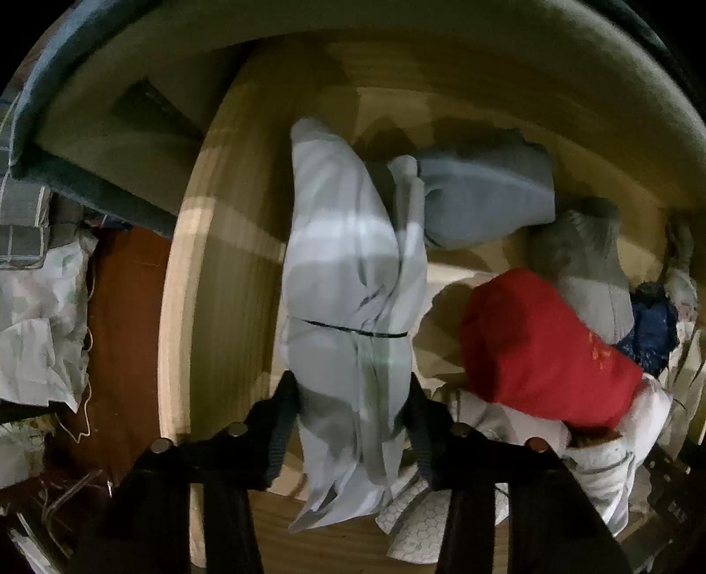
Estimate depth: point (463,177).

9.7 cm.

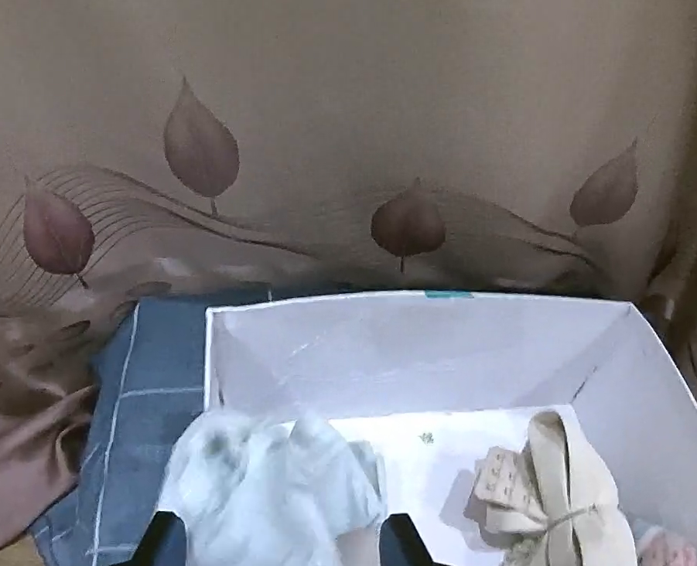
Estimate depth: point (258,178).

32.7 cm.

